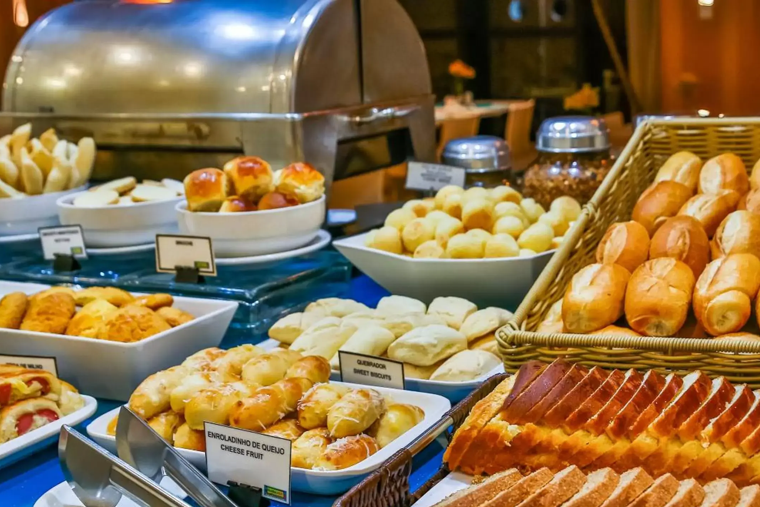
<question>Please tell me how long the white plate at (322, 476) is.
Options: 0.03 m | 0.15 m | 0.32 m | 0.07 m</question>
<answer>0.32 m</answer>
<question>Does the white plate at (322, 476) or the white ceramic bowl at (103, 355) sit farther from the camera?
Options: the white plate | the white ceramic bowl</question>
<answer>the white ceramic bowl</answer>
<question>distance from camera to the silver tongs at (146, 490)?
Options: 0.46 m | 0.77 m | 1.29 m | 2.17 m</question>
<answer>1.29 m</answer>
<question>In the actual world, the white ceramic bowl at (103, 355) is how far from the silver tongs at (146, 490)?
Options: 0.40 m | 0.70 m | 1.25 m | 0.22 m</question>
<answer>0.40 m</answer>
